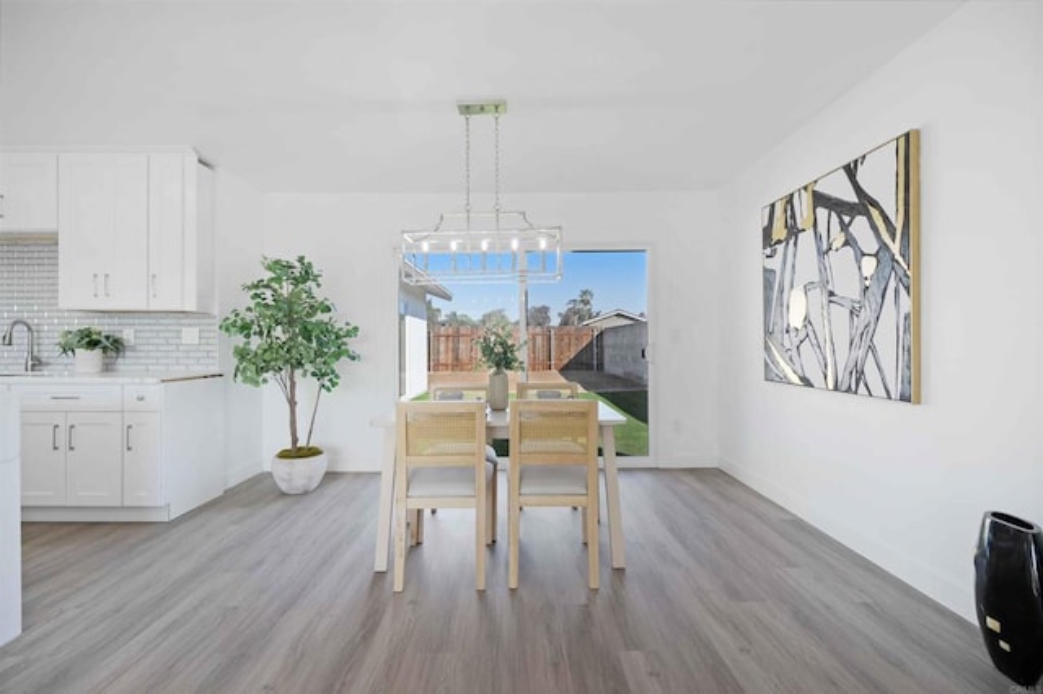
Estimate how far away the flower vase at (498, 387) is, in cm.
306.8
